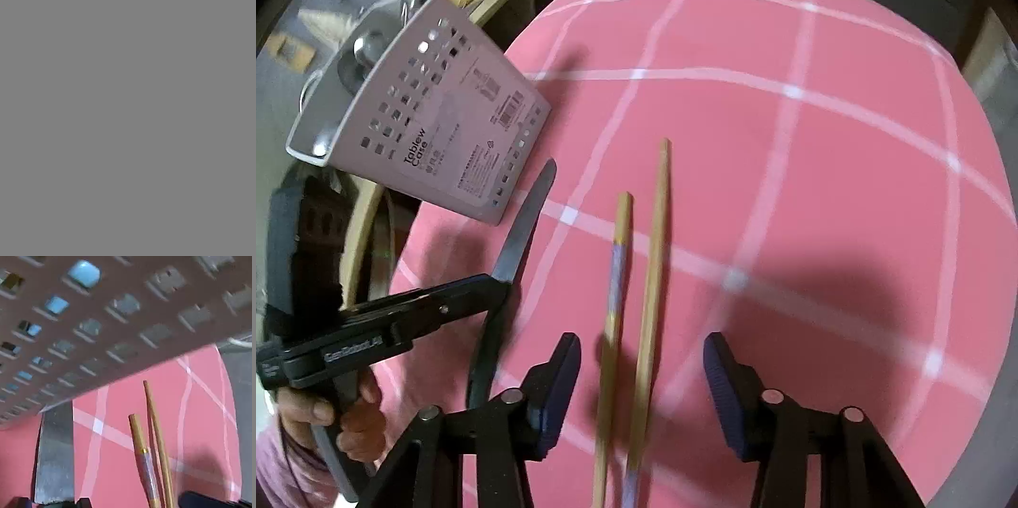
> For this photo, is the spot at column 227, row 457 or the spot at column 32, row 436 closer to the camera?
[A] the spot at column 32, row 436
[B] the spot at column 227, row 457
A
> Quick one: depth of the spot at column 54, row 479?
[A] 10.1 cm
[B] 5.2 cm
A
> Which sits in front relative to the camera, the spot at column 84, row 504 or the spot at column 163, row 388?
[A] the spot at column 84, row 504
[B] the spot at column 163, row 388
A
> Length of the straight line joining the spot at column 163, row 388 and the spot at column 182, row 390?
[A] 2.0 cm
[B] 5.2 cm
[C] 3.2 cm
C
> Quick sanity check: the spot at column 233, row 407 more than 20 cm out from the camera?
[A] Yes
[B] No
A
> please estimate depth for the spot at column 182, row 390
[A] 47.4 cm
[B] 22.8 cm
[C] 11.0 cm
B
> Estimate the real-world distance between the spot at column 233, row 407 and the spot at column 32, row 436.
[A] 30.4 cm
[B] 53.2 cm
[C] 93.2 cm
A
